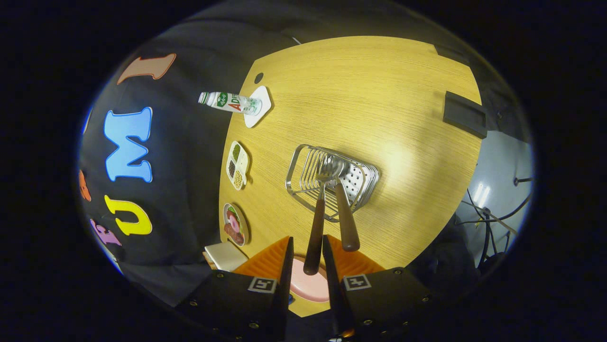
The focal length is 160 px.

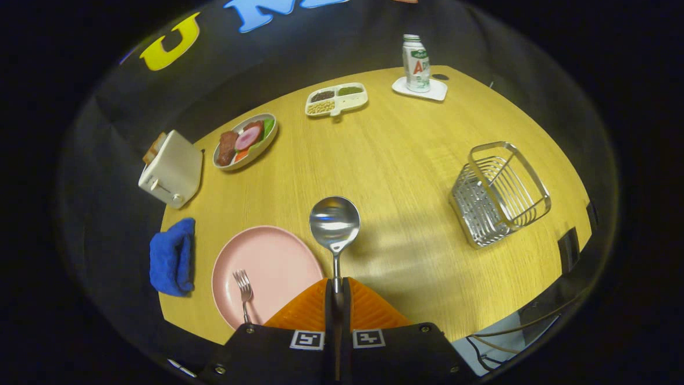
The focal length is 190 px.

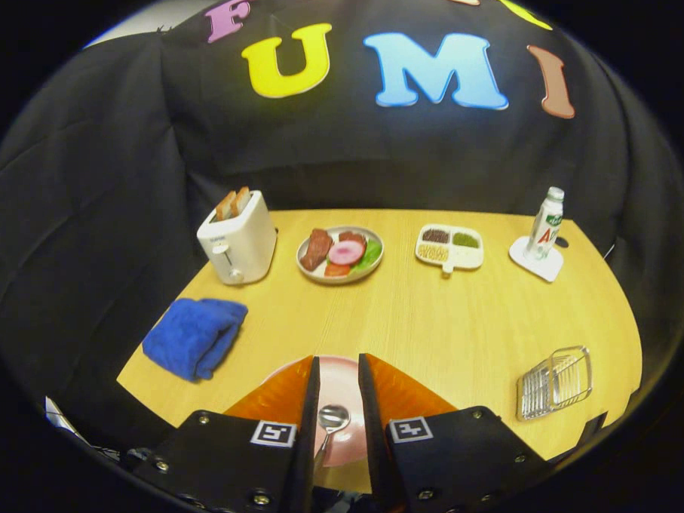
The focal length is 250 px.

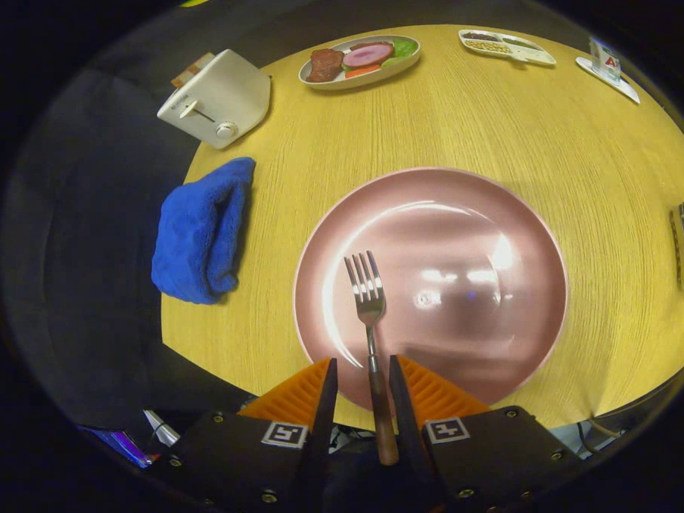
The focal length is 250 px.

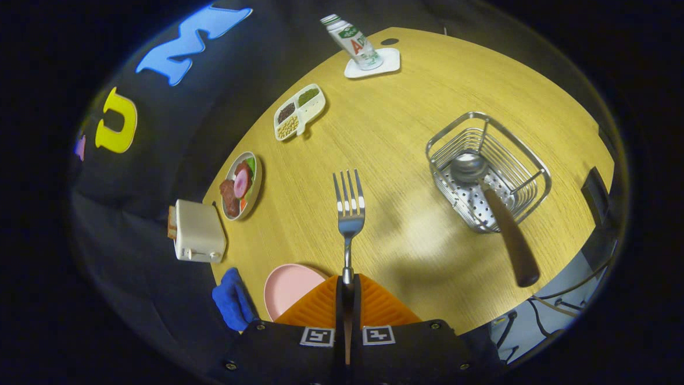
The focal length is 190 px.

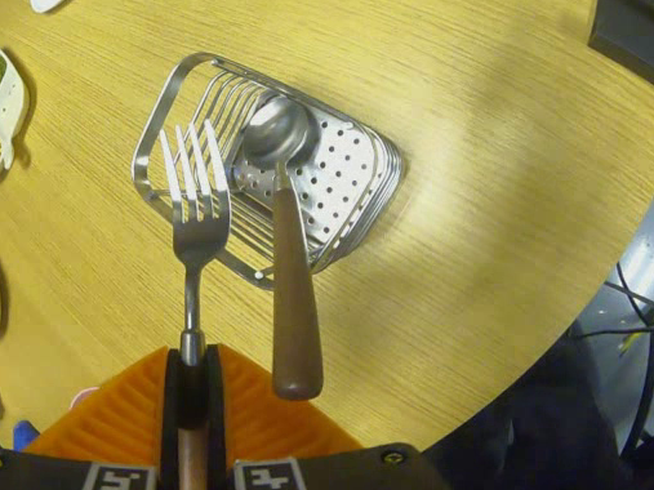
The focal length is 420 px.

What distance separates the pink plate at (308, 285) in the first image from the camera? About 12.8 inches.
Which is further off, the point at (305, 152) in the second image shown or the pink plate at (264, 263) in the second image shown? The point at (305, 152) in the second image shown.
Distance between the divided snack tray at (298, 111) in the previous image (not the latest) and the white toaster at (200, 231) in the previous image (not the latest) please About 18.1 inches.
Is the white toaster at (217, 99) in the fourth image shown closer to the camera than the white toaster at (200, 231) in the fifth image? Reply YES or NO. YES.
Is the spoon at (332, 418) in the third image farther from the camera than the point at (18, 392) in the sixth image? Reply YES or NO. NO.
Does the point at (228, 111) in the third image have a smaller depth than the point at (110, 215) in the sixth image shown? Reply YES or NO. NO.
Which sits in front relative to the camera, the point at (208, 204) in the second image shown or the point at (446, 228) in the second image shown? The point at (446, 228) in the second image shown.
